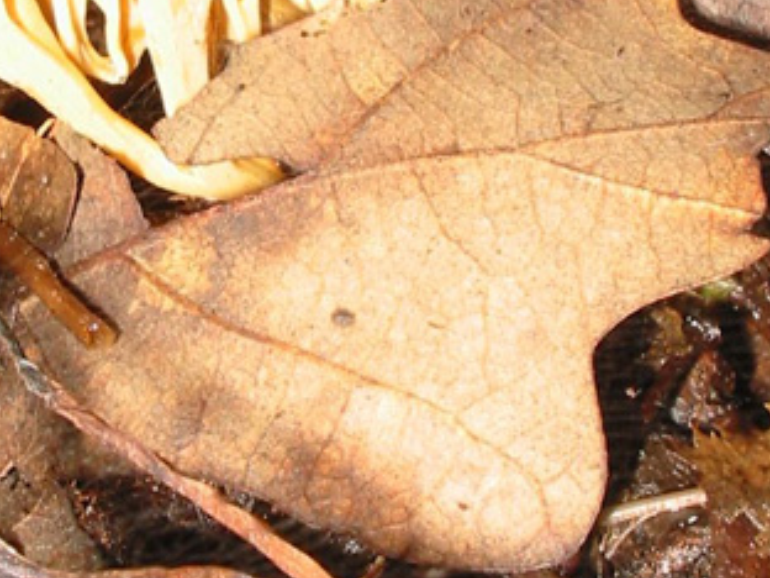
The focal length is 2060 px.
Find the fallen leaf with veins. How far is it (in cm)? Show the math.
Pixel: (442, 240)
Edges: (191, 470), (679, 18)
Apparent size = sqrt((679 - 191)^2 + (470 - 18)^2) = 665 px
True size: about 5.3 cm
Distance from the camera = focal length * true size / apparent size = 2060 * 5.3 / 665 = 16.4 cm
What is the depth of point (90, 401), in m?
0.167
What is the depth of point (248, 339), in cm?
16.5
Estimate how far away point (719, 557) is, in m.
0.163
